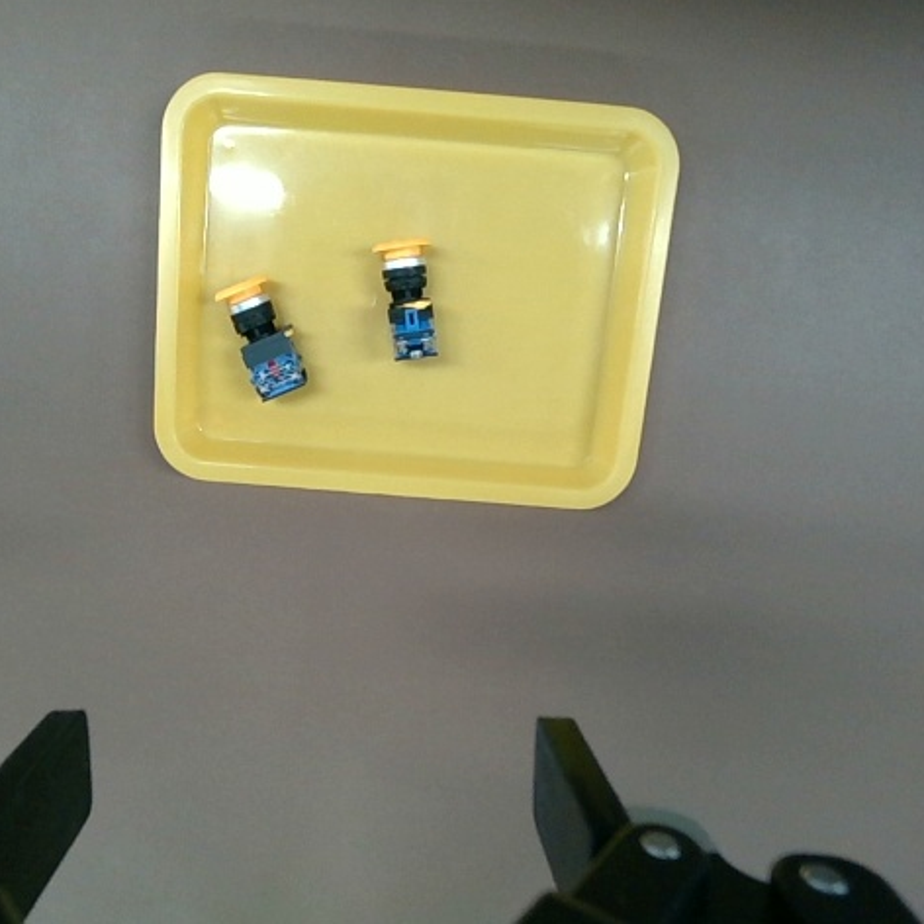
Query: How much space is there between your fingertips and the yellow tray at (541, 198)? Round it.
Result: about 44 cm
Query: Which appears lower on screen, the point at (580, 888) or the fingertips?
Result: the point at (580, 888)
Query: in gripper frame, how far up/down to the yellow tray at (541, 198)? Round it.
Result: 19 cm up
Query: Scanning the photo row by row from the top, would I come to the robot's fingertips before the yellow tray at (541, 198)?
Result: no
